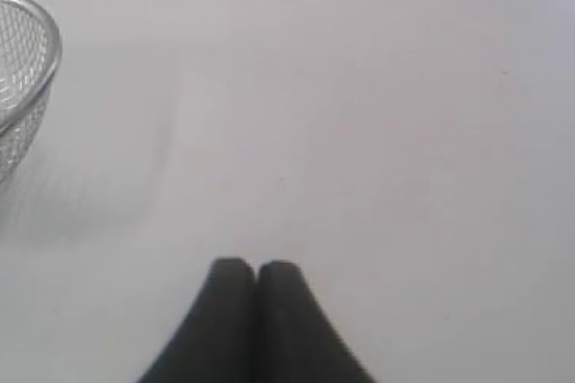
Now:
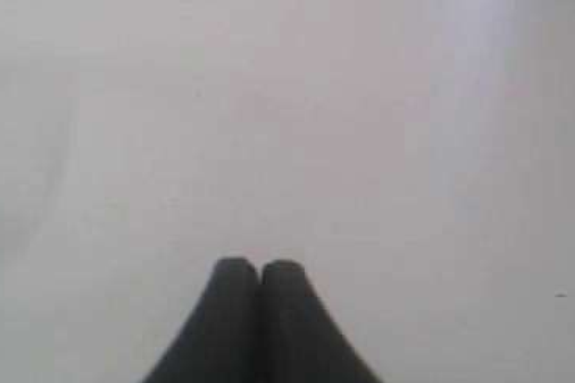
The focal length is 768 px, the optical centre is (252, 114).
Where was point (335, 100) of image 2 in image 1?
[440, 72]
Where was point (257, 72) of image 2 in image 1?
[357, 47]
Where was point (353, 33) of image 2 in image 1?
[456, 2]
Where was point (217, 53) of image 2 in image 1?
[316, 30]
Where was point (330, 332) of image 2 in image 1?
on the gripper
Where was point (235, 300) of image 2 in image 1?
on the gripper
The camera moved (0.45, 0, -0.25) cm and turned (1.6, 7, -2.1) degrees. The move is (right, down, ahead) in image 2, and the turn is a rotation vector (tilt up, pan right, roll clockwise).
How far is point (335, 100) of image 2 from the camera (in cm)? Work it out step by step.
Same point in image 1: (440, 72)
Lens distortion: small
With the camera's turn undone = (440, 72) rotated by (-1.6, -7, 2.1) degrees = (344, 99)
Shift in x = 344 - 335 = 9 px, too small to triangulate
Depth ≈ 43.9 cm
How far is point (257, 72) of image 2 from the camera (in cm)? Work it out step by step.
Same point in image 1: (357, 47)
Lens distortion: small
With the camera's turn undone = (357, 47) rotated by (-1.6, -7, 2.1) degrees = (264, 71)
Shift in x = 264 - 257 = 7 px, too small to triangulate
Depth ≈ 46.5 cm
